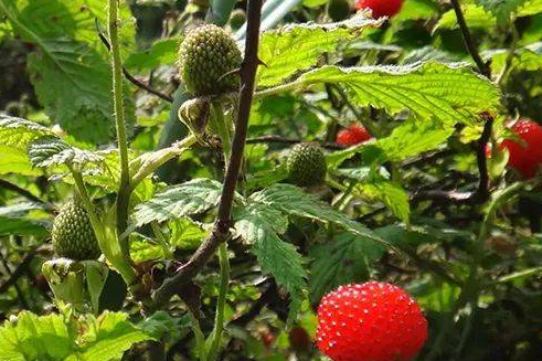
**Question:** How far is the berry stem at (117, 82) away from the green leaf at (415, 89) (inches)?
**Answer:** 1.9

